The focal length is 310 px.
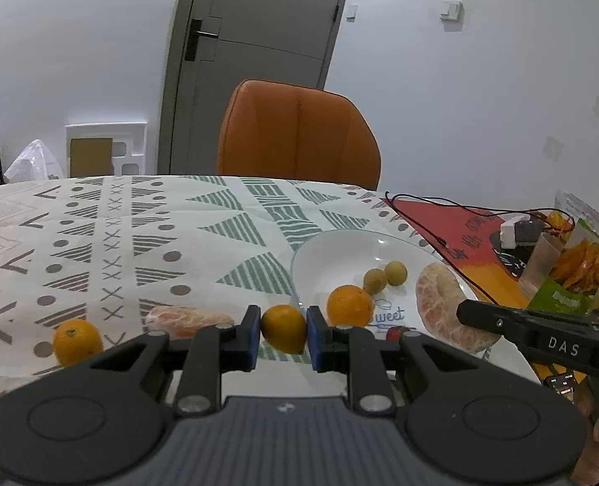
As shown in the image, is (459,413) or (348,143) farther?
(348,143)

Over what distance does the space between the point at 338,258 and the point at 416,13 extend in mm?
1234

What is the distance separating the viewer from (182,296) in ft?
0.842

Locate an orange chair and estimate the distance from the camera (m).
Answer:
(299, 129), 0.797 m

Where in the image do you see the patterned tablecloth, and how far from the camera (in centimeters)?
(122,229), 30.8 centimeters

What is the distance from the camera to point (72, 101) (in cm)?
114.9

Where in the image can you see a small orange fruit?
[283, 328]

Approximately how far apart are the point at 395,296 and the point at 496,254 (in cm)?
35.3

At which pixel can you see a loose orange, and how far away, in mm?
(77,342), 159 mm

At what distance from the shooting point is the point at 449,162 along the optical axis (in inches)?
38.14

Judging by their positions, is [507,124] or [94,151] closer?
[507,124]

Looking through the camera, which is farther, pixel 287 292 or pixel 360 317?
pixel 287 292

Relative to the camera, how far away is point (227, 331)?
101 millimetres

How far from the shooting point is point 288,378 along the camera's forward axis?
216mm

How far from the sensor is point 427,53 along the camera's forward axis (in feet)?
3.154

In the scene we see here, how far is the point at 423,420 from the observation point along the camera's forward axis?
0.052 meters

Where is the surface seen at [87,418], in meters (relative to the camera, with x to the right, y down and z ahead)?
(-0.044, 0.037, 0.046)

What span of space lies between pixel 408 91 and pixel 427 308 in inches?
45.35

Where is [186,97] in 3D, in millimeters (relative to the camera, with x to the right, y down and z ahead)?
(-586, -762, 1414)

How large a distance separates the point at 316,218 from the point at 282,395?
0.927 ft

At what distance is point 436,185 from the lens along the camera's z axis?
103.5 cm
